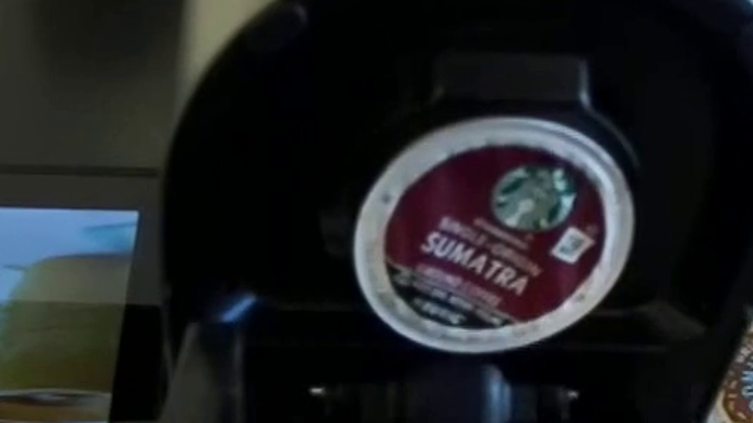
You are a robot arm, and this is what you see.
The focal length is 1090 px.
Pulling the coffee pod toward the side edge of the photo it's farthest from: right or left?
Left.
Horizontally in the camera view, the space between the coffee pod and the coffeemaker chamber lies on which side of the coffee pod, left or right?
Left.
